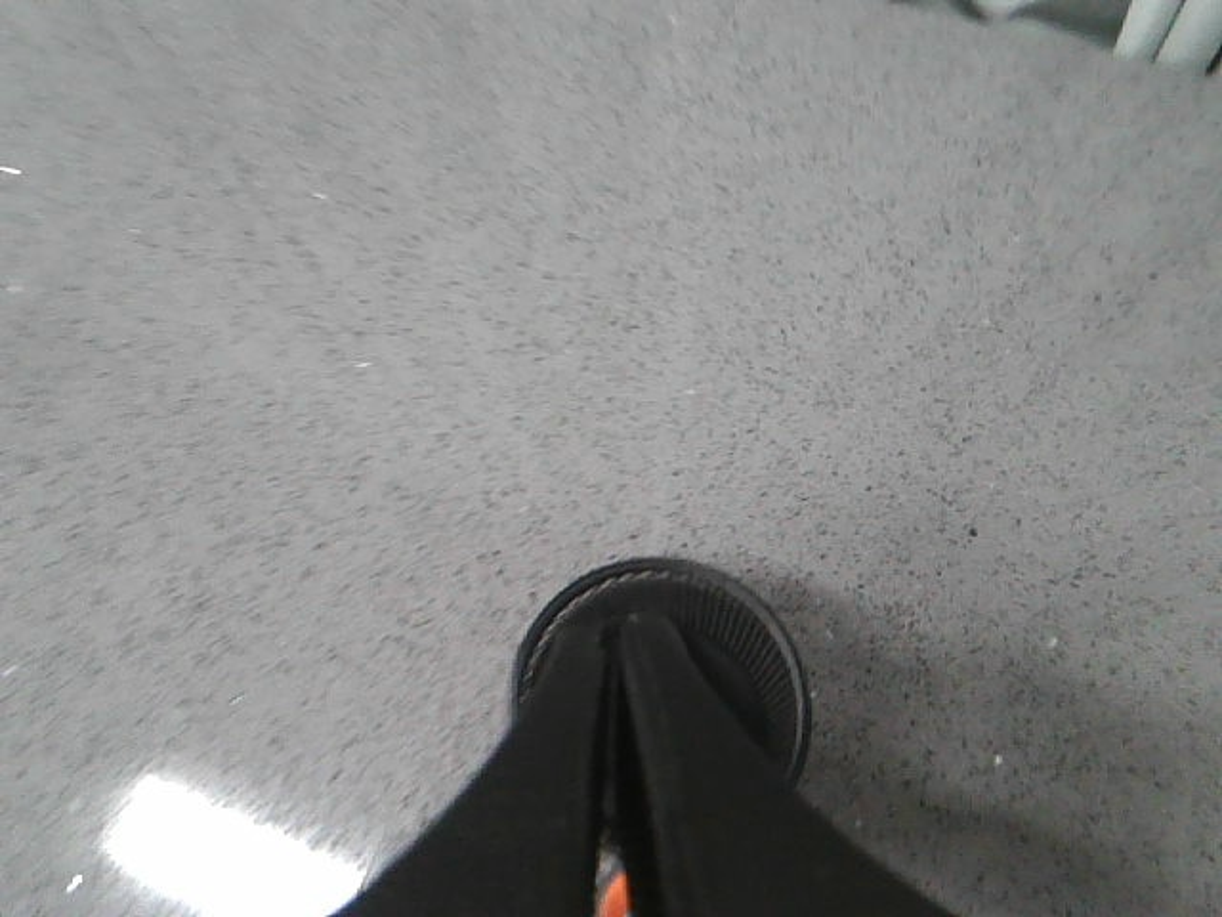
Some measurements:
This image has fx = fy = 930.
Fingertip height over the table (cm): 25
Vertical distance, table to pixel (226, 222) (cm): 0
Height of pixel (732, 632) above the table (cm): 9
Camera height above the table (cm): 38
